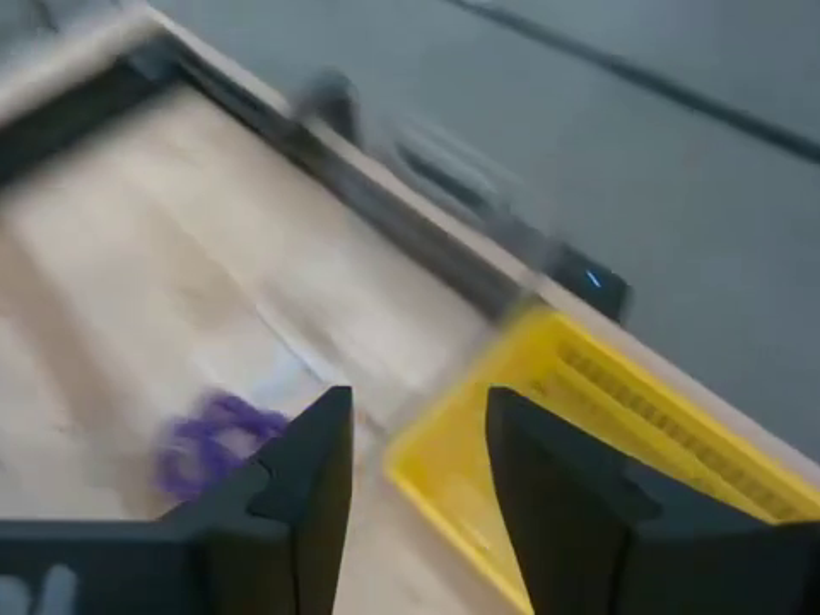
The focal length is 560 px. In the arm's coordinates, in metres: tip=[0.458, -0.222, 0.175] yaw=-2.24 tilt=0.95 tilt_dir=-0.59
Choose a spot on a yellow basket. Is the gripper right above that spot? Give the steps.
Yellow basket: at (545, 359)
Where the gripper would land: (428, 564)
Error right in the image: about 0.064 m
Error up in the image: about 0.091 m
Image right, in the arm's axes = (cos(yaw), sin(yaw)) = (cos(-2.24), sin(-2.24)) = (-0.620, -0.784)
Image up, in the arm's axes = (-sin(yaw), cos(yaw)) = (0.784, -0.620)
Move = error right * image right + error up * image up = 0.064 * (-0.620, -0.784) + 0.091 * (0.784, -0.620) = (0.032, -0.107) m
New position = tip + move = (0.458, -0.222) + (0.032, -0.107) = (0.490, -0.329) m
Distance to move = sqrt(0.032^2 + (-0.107)^2) = 0.112 m
Lined up (within 0.02 m)? 0.112 >= 0.02, so no
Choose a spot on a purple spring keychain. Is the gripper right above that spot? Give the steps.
Purple spring keychain: at (207, 445)
Where the gripper would land: (428, 564)
Error right in the image: about -0.112 m
Error up in the image: about 0.057 m
Image right, in the arm's axes = (cos(yaw), sin(yaw)) = (cos(-2.24), sin(-2.24)) = (-0.620, -0.784)
Image up, in the arm's axes = (-sin(yaw), cos(yaw)) = (0.784, -0.620)
Move = error right * image right + error up * image up = -0.112 * (-0.620, -0.784) + 0.057 * (0.784, -0.620) = (0.114, 0.052) m
New position = tip + move = (0.458, -0.222) + (0.114, 0.052) = (0.572, -0.170) m
Distance to move = sqrt(0.114^2 + 0.052^2) = 0.125 m
Lined up (within 0.02 m)? 0.125 >= 0.02, so no
